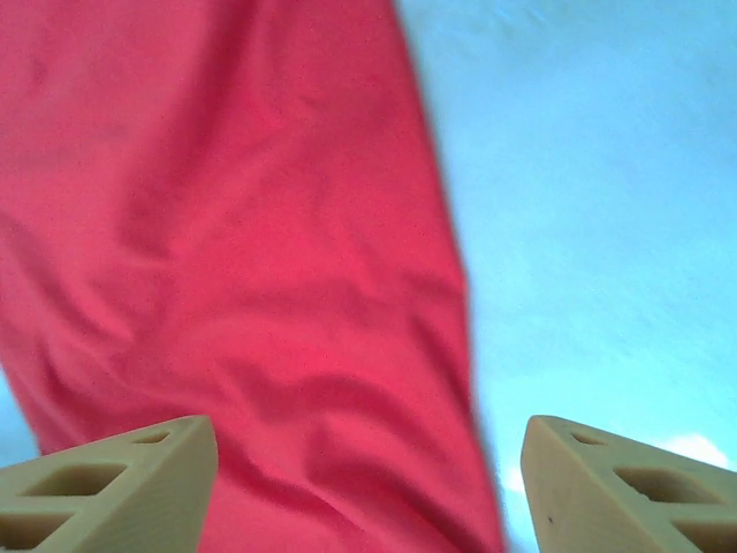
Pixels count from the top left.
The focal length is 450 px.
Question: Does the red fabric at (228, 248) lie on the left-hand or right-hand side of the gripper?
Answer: left

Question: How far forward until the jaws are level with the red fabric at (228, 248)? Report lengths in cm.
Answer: approximately 15.8 cm

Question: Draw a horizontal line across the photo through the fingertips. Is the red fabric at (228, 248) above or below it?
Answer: above

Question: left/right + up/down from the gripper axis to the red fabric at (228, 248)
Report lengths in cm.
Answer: 7.8 cm left, 2.7 cm down

